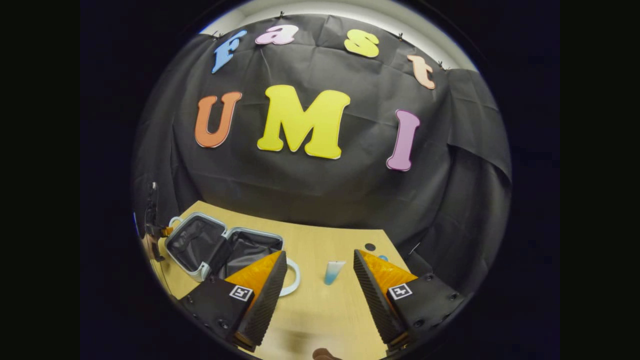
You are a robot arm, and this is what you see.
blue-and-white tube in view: True
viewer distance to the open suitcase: 18.5 in
